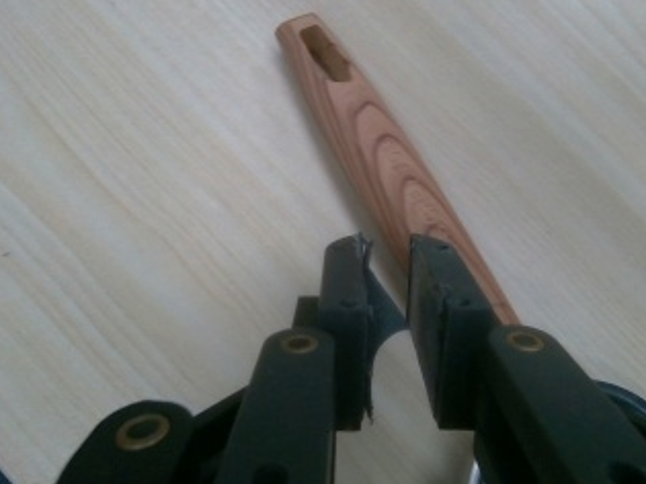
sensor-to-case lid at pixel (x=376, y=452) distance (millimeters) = No case lid in this image
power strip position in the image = No power strip in this image
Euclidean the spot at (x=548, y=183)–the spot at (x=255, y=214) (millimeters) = 97
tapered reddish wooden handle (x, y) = (x=388, y=167)
